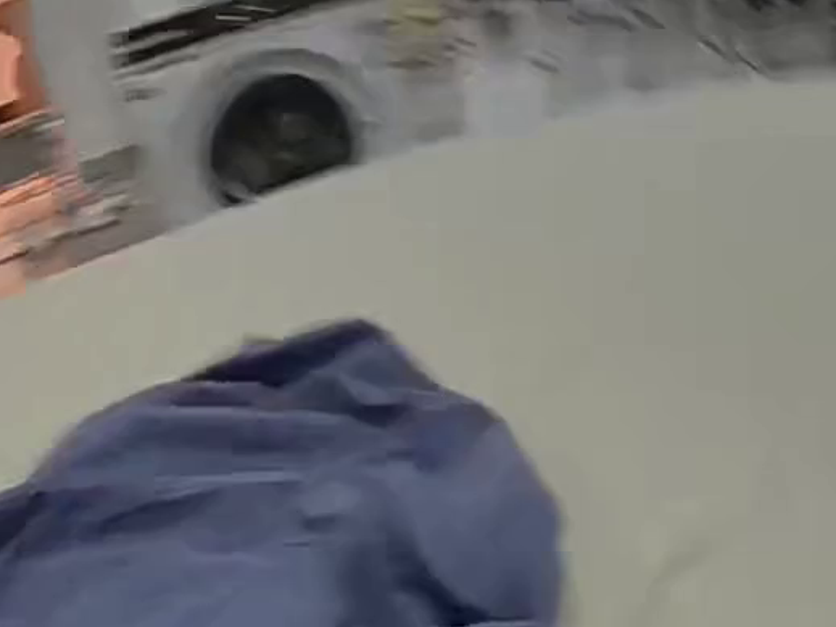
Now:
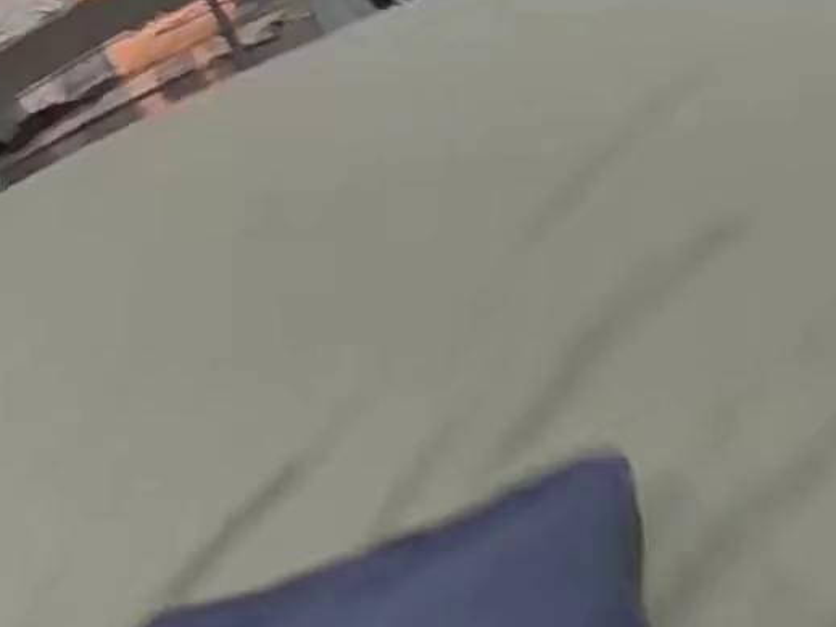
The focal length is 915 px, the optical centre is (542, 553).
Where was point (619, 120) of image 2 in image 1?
[529, 375]
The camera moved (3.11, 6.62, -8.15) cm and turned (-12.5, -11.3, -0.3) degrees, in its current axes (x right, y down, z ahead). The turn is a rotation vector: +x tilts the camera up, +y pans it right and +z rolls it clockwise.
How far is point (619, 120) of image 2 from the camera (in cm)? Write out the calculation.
In image 1: (529, 375)
Lens distortion: too large to triangulate
Depth by eye ~ 45.3 cm
